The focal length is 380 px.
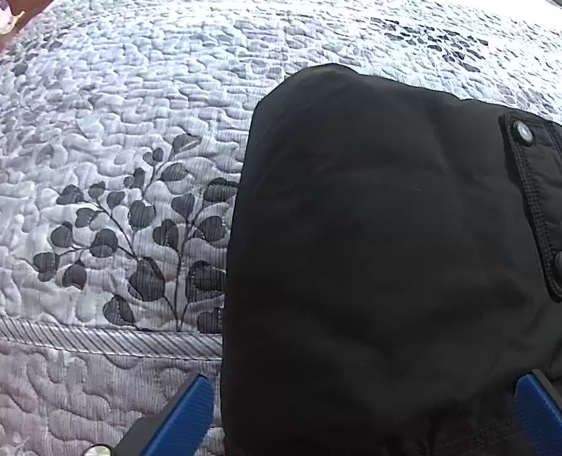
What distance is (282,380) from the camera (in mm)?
145

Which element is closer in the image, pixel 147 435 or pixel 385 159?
pixel 147 435

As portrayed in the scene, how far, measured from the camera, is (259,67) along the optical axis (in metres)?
0.37

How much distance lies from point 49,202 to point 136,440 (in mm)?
248

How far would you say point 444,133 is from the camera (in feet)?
0.59

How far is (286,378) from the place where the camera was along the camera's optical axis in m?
0.14

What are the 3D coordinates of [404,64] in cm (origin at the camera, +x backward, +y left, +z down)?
(-40.1, -13.6, -19.7)

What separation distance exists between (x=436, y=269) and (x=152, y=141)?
0.25 meters

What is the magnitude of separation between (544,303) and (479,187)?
0.07 metres

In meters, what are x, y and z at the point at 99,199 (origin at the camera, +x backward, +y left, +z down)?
(-0.263, 0.139, -0.024)

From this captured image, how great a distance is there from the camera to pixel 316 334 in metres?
0.15

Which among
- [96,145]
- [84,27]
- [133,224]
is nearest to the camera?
[133,224]

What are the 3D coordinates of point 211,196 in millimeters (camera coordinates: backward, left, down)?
(-265, 50, -22)

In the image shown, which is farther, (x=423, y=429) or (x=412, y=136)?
(x=412, y=136)

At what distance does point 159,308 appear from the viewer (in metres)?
0.23

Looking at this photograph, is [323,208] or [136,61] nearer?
[323,208]

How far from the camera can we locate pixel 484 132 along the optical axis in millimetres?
184

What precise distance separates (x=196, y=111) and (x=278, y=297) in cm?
22.5

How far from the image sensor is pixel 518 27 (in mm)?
545

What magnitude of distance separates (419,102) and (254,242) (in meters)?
0.12

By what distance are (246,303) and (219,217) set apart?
0.10 m

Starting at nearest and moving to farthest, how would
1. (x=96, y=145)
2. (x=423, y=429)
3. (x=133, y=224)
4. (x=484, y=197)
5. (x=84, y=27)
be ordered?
(x=423, y=429) → (x=484, y=197) → (x=133, y=224) → (x=96, y=145) → (x=84, y=27)

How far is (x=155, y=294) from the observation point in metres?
0.23
